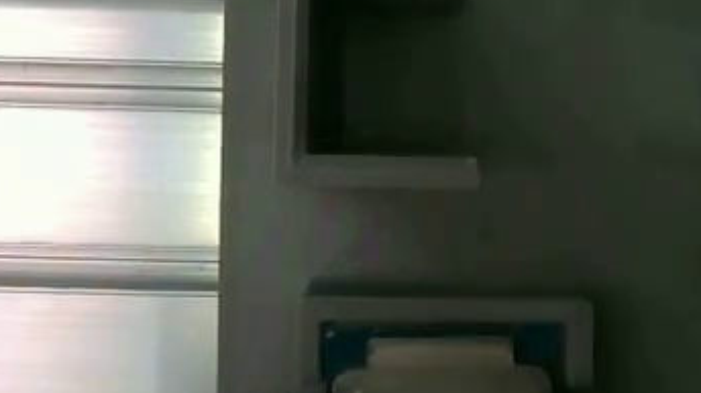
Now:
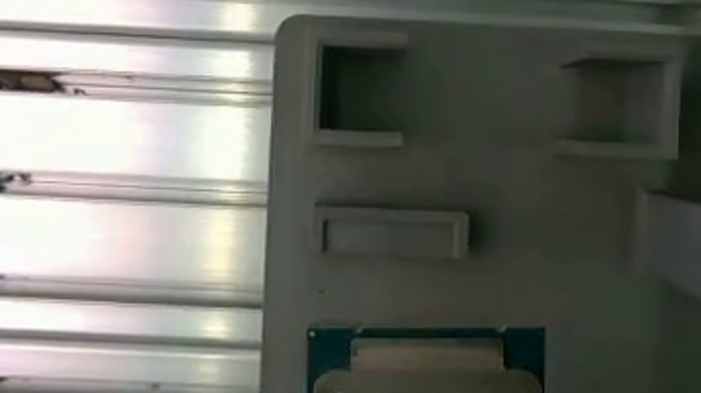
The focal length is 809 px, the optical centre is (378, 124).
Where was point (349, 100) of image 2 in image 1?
[361, 91]
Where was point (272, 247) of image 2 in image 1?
[229, 361]
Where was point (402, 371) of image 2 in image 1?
moved
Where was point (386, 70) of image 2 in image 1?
[425, 38]
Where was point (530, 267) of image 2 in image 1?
[691, 384]
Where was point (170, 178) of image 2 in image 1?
[48, 240]
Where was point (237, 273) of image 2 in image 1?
out of view
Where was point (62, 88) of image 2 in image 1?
out of view
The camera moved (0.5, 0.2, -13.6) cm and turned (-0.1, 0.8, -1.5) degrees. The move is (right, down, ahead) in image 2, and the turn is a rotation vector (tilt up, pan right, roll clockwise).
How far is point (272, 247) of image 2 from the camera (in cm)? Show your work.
Same point in image 1: (229, 361)
Lens distortion: small
Corrected for the turn = (229, 361) rotated by (0.1, -0.8, 1.5) degrees = (211, 356)
Parallax in y = 356 - 247 = 109 px
Pixels from centre = 356 - 124 = 232 px
Depth = (focal length × move down - pixels from centre × move ahead) / parallax = (809 × 0.2 - 232 × (-13.6)) / 109 = (161.8 - (-3155.2)) / 109 = 3317 / 109 = 30.4 cm
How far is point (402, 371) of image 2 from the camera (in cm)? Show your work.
Same point in image 1: it moved, so can't triangulate
Depth by eye ≈ 14.6 cm
